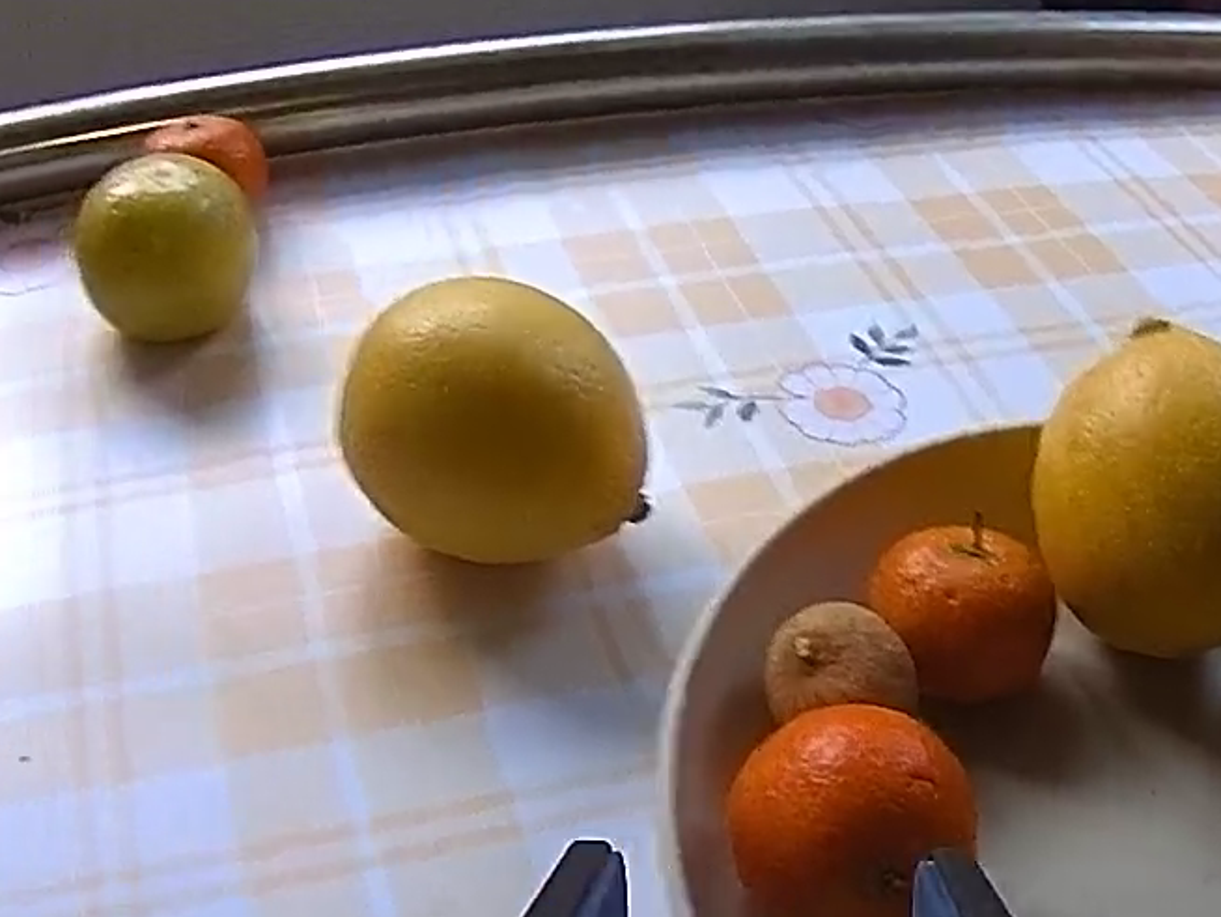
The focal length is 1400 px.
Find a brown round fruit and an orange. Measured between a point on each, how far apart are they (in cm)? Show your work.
Brown round fruit: pixel (835, 654), depth: about 23.8 cm
Orange: pixel (844, 798), depth: about 20.5 cm
Offset across the image: about 1.9 cm
Depth offset = 23.8 - 20.5 = 3.3 cm
Straight-line distance = sqrt(offset across the image^2 + depth offset^2) = sqrt(1.9^2 + 3.3^2) = 3.8 cm
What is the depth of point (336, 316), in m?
0.341
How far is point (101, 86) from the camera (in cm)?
127.6
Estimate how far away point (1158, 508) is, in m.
0.247
